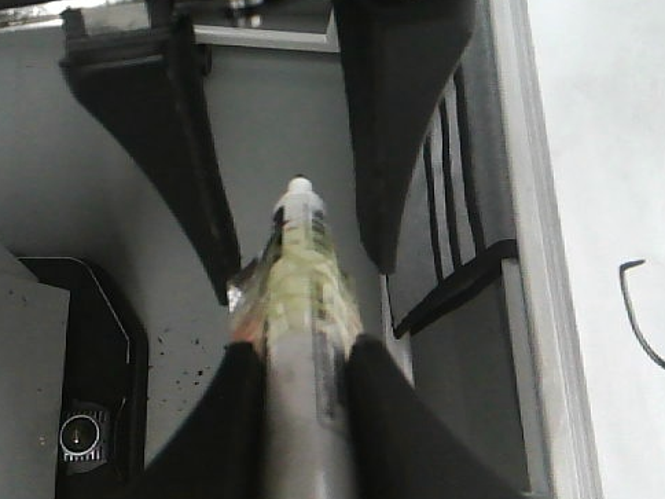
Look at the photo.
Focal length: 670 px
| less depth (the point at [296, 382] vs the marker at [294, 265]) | The point at [296, 382]. |
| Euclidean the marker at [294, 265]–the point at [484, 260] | 34 cm. |
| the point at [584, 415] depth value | 28 cm. |
